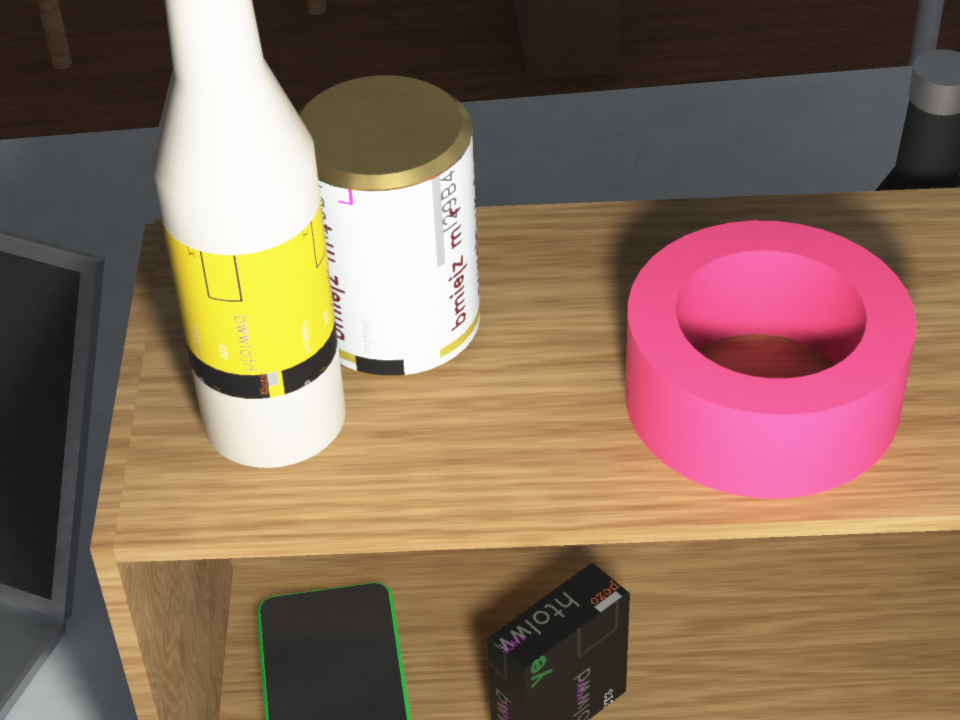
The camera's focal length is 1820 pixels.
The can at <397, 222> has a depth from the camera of 71 cm.
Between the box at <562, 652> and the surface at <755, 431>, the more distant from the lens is the box at <562, 652>.
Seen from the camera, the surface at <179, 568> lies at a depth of 86 cm.
